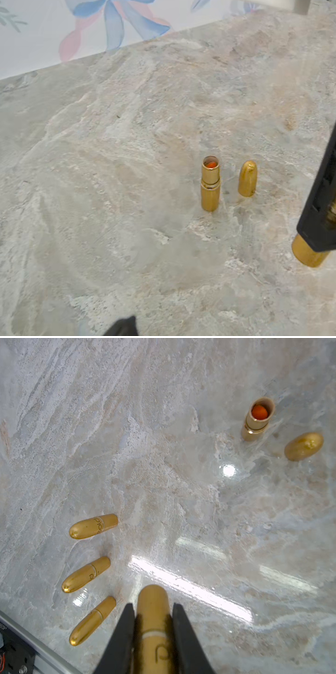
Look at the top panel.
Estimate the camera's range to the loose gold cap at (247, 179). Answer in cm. 32 cm.
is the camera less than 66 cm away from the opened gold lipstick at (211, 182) Yep.
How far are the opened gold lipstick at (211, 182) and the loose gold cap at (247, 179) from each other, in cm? 5 cm.
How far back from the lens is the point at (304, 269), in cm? 27 cm.
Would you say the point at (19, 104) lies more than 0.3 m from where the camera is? Yep.
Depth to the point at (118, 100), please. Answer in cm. 45 cm.
